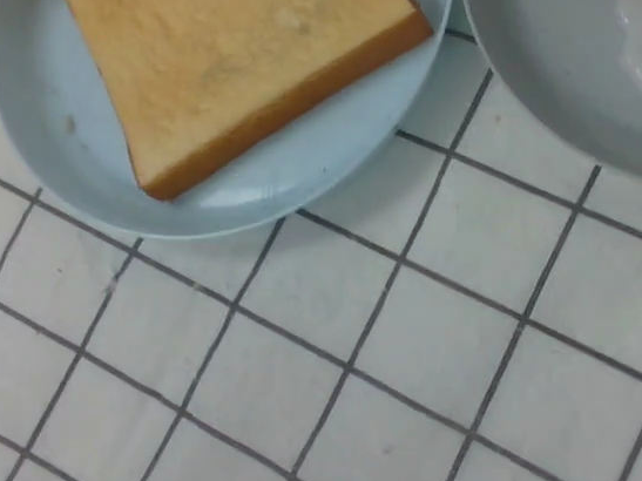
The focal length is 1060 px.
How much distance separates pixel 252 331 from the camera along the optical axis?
37.7 cm

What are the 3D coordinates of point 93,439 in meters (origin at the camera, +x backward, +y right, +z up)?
(-0.392, -0.080, -0.071)

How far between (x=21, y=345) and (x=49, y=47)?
0.117 metres

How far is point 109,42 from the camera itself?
0.406 metres

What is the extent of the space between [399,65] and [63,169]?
0.134m

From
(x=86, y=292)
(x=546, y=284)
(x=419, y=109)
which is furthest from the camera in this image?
(x=86, y=292)

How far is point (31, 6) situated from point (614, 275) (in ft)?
0.833

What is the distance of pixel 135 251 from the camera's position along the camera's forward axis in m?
0.404

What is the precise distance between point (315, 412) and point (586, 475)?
0.307 feet

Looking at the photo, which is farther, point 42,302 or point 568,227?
point 42,302

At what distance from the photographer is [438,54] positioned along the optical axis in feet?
1.224

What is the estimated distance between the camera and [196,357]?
38.3cm

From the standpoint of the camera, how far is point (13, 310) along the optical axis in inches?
16.51

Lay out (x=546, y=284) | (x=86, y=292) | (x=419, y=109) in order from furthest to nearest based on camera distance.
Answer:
(x=86, y=292) > (x=419, y=109) > (x=546, y=284)

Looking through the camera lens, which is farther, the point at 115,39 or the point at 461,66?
the point at 115,39

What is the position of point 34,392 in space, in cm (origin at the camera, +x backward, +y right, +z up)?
(-40.6, -10.4, -5.6)

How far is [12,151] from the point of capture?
439mm

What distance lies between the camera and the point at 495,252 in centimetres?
34.7

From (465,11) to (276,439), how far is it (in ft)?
0.533

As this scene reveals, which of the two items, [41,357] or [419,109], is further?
[41,357]

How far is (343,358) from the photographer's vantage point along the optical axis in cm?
36.0

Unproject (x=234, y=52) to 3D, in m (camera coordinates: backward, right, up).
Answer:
(-0.383, -0.030, 0.067)
